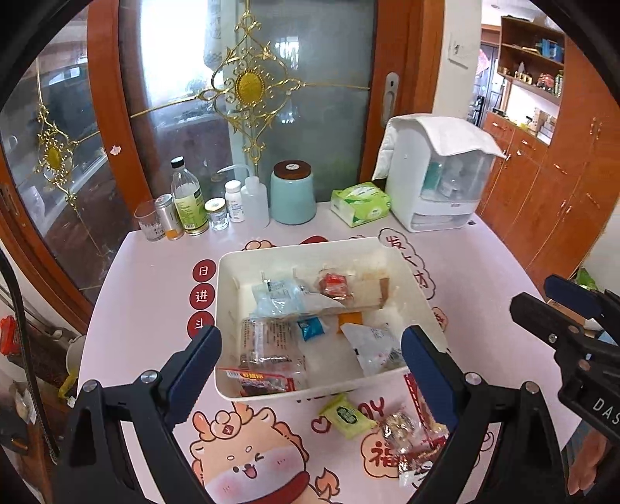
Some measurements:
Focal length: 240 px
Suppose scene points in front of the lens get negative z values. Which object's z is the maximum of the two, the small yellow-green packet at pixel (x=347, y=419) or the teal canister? the small yellow-green packet
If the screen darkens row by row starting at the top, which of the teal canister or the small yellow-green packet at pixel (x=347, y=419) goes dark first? the teal canister
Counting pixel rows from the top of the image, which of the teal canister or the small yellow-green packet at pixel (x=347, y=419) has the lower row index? the teal canister
